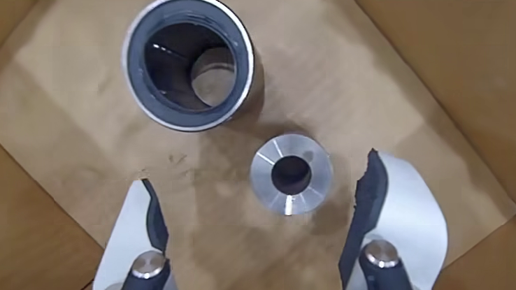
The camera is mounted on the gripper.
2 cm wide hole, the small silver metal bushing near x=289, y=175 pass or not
no
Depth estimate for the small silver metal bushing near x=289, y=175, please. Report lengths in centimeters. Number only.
15.5
